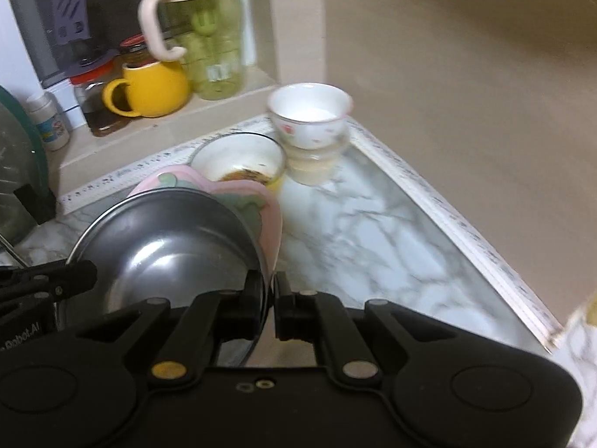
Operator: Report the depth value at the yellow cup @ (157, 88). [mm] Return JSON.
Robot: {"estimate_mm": 400}
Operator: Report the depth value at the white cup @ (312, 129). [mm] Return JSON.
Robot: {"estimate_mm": 390}
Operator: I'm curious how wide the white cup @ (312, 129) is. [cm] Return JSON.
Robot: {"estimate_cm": 9.7}
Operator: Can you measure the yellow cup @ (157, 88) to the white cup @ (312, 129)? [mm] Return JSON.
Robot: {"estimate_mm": 211}
